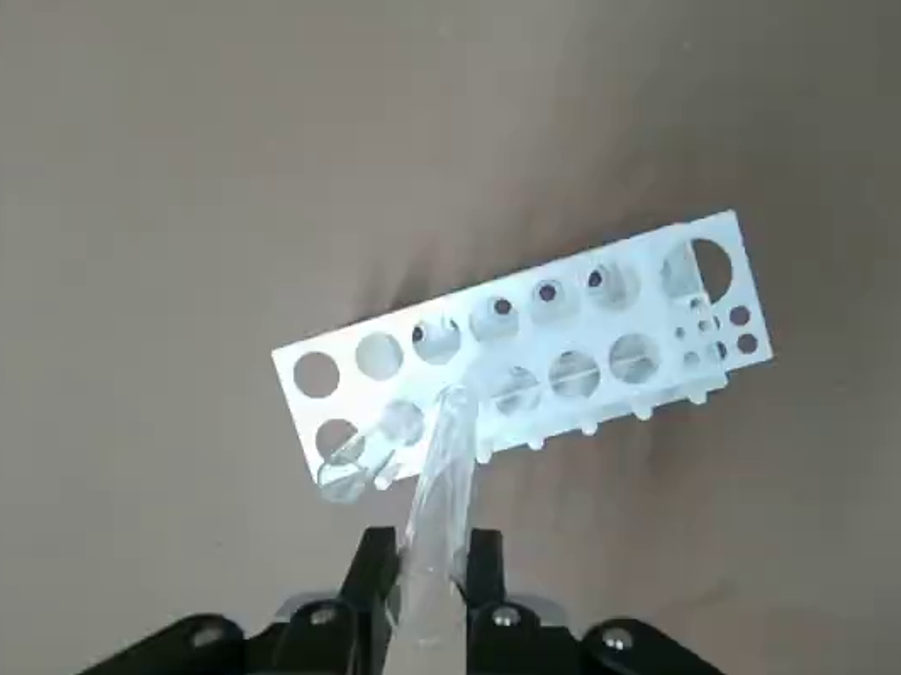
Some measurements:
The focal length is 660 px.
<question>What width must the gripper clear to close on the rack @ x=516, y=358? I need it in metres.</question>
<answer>Just about 0.080m.</answer>
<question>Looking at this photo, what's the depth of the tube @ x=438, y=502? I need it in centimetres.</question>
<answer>Depth: 16.0cm.</answer>
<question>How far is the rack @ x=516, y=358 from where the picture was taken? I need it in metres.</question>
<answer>I'd say 0.303m.</answer>
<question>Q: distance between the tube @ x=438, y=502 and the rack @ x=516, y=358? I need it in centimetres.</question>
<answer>Roughly 15.0cm.</answer>
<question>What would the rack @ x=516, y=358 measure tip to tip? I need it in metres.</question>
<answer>It comes to about 0.221m.</answer>
